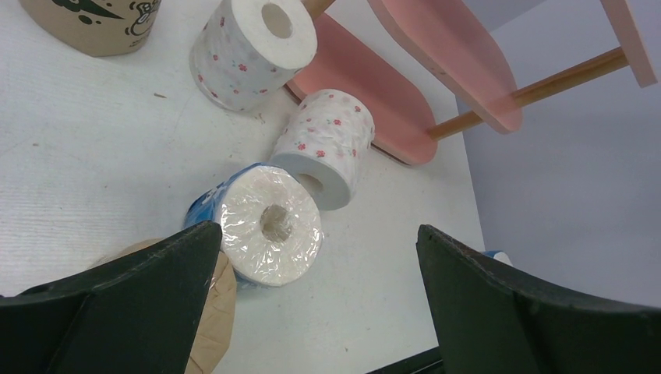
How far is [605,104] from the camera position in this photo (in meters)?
0.68

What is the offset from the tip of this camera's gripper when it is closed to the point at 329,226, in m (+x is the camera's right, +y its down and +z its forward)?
(0.006, 0.034, 0.337)

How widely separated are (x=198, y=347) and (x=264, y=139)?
0.28 metres

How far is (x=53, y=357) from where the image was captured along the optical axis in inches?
2.43

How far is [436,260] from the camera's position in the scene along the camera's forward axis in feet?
0.40

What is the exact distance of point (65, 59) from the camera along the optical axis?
1.047 feet

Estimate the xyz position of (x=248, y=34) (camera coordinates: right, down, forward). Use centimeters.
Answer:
(-7.8, -15.2, 32.6)

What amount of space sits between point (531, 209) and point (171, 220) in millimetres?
747

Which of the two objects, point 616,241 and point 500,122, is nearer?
point 500,122

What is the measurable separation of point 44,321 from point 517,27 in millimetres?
1014

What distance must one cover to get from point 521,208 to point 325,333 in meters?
0.58

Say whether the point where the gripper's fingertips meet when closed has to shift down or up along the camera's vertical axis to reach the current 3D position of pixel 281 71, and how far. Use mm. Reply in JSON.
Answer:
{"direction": "up", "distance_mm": 143}

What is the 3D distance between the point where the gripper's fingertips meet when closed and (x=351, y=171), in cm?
24.4

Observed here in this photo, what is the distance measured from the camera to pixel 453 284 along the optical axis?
105mm

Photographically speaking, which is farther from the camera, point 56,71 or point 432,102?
point 432,102

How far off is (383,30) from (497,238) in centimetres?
55.0

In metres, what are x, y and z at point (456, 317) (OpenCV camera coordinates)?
(0.039, 0.039, 0.102)

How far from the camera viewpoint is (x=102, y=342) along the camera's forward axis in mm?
74

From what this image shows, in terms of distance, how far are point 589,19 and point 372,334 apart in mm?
790

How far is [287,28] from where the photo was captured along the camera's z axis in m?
0.37

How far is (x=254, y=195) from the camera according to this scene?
0.30 meters

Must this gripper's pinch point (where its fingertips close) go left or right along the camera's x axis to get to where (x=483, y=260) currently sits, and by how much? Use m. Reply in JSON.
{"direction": "right", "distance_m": 0.051}

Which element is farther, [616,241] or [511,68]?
[511,68]

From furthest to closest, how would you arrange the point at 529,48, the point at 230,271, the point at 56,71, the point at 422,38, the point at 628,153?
1. the point at 529,48
2. the point at 628,153
3. the point at 422,38
4. the point at 56,71
5. the point at 230,271

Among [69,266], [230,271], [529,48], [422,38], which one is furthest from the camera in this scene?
[529,48]

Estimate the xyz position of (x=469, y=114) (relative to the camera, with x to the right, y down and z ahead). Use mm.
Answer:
(253, -138, 602)

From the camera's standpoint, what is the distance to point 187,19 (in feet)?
1.36
